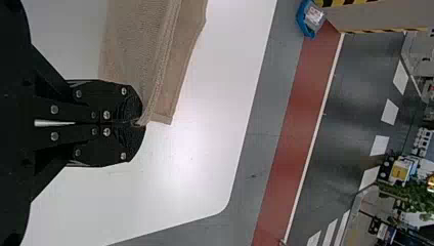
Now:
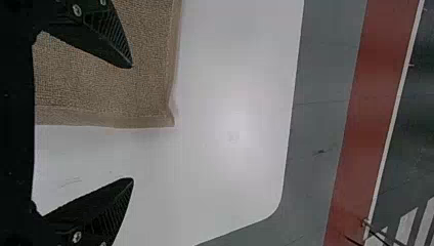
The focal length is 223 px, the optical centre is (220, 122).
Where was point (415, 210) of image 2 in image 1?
[319, 233]
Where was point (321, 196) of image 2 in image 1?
[249, 216]
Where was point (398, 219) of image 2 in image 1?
[306, 240]
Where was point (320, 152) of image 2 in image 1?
[253, 176]
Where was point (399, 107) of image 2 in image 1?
[314, 146]
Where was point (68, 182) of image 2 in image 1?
[112, 173]
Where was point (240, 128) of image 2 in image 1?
[212, 150]
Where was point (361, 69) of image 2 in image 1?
[290, 112]
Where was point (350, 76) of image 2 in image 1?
[281, 116]
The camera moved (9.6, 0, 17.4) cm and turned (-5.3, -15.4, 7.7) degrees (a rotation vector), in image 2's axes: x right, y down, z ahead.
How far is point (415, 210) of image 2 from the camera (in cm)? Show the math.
Same point in image 1: (319, 233)
Lens distortion: small
Without the rotation = (319, 233) rotated by (5.3, 15.4, -7.7) degrees = (412, 206)
Parallax in y = 206 - 210 = -4 px, too small to triangulate
Depth: about 352.5 cm
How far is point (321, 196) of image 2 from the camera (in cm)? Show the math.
Same point in image 1: (249, 216)
Lens distortion: small
Without the rotation = (249, 216) rotated by (5.3, 15.4, -7.7) degrees = (323, 190)
Parallax in y = 190 - 196 = -6 px, too small to triangulate
Depth: about 201.1 cm
